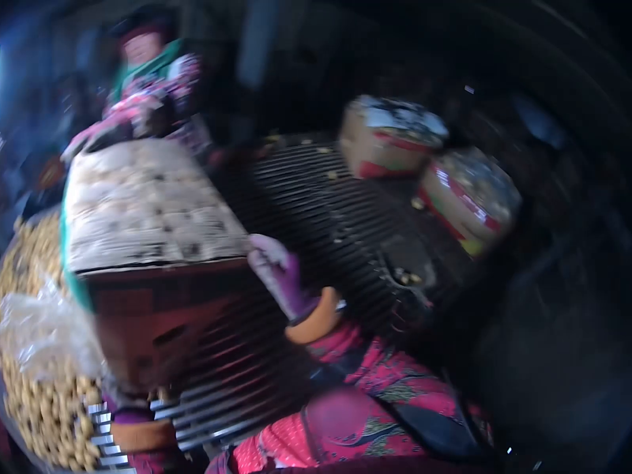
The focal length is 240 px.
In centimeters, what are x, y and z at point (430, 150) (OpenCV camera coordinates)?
(47.4, -35.4, 87.6)

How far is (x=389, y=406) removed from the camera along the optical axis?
0.695ft

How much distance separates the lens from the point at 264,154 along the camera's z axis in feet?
3.281

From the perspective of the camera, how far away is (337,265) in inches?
29.61

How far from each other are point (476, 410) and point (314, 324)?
0.239 metres

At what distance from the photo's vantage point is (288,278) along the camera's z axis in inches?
12.97

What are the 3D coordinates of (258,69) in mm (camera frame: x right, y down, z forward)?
(-229, -696, 812)

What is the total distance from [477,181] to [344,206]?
22.09 inches

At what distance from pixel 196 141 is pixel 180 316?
0.762m

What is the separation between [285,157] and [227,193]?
0.312 metres

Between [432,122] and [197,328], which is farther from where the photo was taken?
[432,122]

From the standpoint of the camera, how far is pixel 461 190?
825 millimetres

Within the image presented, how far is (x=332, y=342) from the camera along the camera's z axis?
0.332m

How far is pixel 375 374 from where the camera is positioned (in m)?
0.299

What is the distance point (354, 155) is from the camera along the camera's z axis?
38.53 inches

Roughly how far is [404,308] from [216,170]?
860mm

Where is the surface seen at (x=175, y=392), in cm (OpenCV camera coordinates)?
(-32.2, 36.3, 40.9)

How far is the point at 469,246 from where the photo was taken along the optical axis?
35.61 inches

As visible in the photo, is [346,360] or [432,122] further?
[432,122]

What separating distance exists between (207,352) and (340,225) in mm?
606
